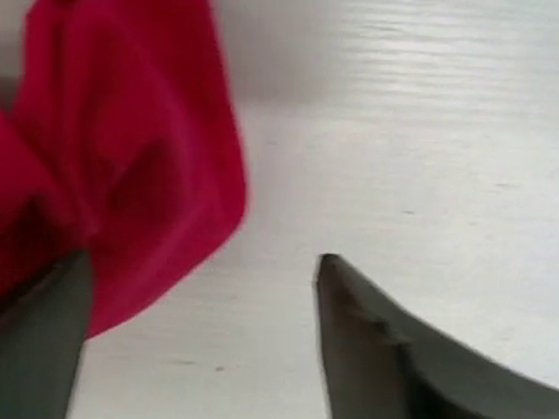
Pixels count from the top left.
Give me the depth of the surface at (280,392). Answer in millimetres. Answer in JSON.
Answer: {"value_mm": 258}
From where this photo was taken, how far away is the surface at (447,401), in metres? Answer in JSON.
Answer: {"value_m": 0.074}
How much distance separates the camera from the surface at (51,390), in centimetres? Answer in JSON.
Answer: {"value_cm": 11.8}
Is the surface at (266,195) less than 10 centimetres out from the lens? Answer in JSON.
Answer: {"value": false}
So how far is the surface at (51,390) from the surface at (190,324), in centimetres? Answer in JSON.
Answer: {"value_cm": 11.9}
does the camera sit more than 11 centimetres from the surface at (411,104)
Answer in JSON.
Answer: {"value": true}
